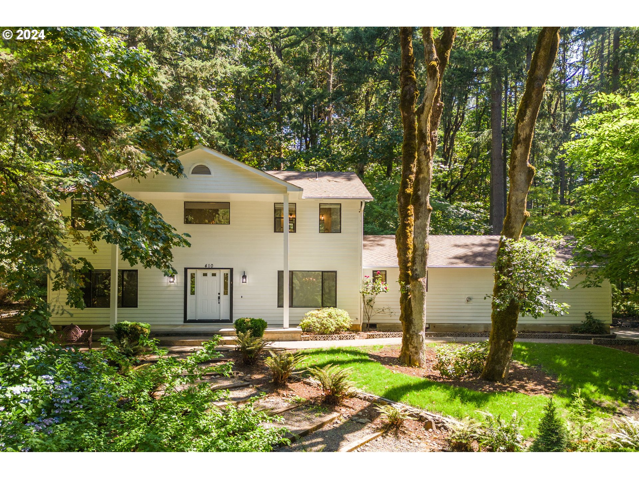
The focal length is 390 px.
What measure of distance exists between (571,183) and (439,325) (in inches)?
771

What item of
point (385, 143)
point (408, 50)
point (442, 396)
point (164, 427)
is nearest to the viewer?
point (164, 427)

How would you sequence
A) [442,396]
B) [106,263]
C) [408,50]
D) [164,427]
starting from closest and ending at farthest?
[164,427], [442,396], [408,50], [106,263]

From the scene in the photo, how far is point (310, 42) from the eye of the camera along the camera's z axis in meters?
24.0

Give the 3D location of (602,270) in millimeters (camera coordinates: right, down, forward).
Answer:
(8640, 949, 11766)

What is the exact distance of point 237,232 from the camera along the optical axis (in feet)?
44.9

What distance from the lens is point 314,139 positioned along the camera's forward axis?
25062mm

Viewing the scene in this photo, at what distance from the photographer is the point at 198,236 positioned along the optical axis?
13.5 metres

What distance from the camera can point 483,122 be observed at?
90.5ft

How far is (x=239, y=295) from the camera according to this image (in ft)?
44.8

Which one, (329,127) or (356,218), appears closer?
(356,218)

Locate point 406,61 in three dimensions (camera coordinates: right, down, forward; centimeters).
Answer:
(199, -410, 887)

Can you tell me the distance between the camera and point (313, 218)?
14.0 metres

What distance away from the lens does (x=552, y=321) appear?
14.4 m

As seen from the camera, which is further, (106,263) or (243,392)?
(106,263)

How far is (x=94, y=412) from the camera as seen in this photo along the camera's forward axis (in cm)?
448

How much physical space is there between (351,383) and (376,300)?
7336 millimetres

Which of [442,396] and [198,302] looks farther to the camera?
[198,302]

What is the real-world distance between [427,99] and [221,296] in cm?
928

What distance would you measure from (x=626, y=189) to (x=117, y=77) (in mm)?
12474

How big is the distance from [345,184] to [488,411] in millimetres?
9912

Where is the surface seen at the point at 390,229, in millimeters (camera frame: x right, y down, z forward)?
(3694, -525, 19969)

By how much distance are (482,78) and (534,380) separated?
21122 mm
